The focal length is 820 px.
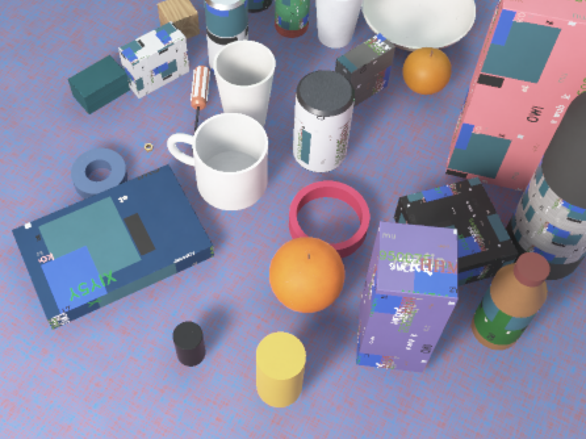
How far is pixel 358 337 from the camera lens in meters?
0.896

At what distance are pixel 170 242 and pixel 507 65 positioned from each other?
1.333 feet

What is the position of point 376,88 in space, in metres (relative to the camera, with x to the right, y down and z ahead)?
(0.107, -0.169, 1.060)

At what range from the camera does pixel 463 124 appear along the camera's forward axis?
0.922m

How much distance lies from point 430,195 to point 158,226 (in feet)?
1.018

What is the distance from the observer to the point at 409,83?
3.434ft

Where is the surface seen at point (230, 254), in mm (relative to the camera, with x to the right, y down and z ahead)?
(-72, 40, 947)

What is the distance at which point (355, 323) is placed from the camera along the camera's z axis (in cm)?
91.1

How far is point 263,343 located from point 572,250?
0.341 meters

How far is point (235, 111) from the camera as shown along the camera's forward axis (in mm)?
980

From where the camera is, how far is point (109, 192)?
950 mm

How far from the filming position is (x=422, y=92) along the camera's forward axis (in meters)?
1.048

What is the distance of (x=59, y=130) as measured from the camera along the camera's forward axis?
3.365 ft

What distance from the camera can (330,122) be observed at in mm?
914

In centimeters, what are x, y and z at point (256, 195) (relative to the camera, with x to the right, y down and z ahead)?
(-4.3, -2.9, 97.1)
